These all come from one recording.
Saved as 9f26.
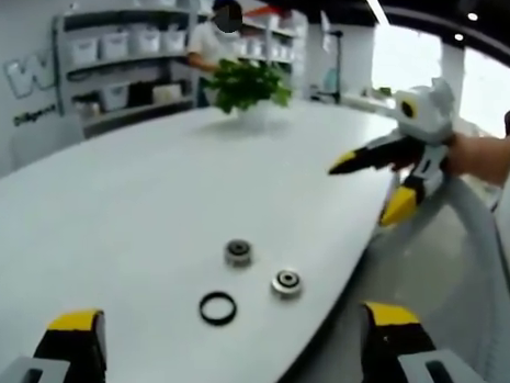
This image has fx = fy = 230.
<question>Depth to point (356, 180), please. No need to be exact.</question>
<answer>58 centimetres.</answer>
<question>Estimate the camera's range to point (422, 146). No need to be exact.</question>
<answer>25 centimetres.</answer>
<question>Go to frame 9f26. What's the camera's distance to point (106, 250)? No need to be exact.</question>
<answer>32 centimetres.</answer>
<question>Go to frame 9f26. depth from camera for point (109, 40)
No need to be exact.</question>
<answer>147 centimetres.</answer>
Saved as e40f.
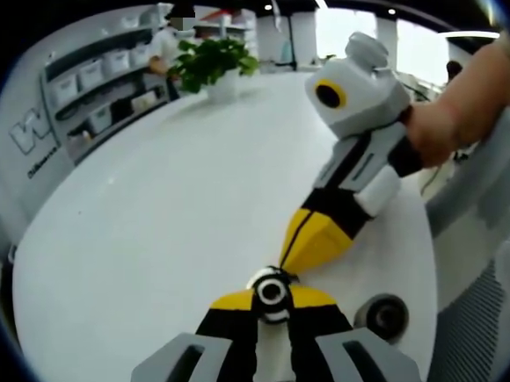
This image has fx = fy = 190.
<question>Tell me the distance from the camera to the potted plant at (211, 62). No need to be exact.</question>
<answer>55 centimetres.</answer>
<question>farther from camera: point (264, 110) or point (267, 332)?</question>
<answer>Point (264, 110).</answer>
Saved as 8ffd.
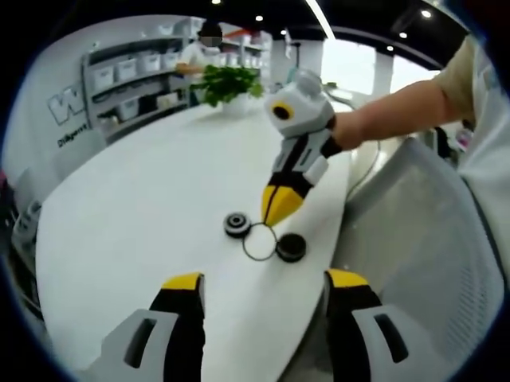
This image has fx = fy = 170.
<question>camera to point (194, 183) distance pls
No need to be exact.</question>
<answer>37 centimetres.</answer>
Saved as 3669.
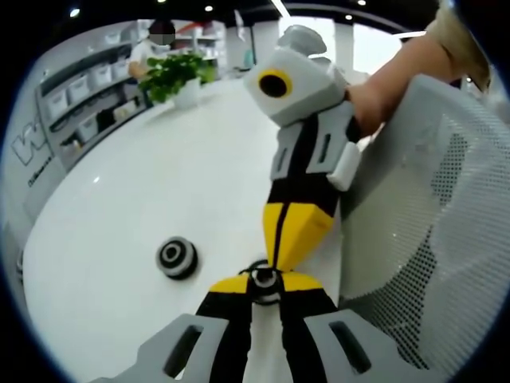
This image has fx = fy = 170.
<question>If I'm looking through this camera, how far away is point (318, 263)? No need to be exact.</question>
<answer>14 centimetres.</answer>
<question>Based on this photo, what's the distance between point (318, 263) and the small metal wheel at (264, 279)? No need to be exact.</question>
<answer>6 centimetres.</answer>
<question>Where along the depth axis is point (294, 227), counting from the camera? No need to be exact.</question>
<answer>10 centimetres.</answer>
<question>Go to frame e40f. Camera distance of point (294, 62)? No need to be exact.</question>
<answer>160 centimetres.</answer>
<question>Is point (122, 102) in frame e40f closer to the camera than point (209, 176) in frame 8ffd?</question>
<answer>No.</answer>
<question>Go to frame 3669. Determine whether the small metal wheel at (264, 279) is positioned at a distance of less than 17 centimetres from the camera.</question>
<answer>Yes.</answer>
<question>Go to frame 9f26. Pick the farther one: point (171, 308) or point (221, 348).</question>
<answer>Point (171, 308).</answer>
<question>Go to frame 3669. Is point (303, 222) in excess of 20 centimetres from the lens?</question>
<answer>No.</answer>
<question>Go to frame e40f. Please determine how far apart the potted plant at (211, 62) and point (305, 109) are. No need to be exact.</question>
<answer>40 centimetres.</answer>
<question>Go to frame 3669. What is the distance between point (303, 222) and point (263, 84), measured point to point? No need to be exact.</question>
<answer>11 centimetres.</answer>
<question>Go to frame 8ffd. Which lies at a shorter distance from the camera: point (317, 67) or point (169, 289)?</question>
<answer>Point (169, 289).</answer>
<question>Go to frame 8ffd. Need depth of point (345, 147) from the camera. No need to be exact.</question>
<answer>22 centimetres.</answer>
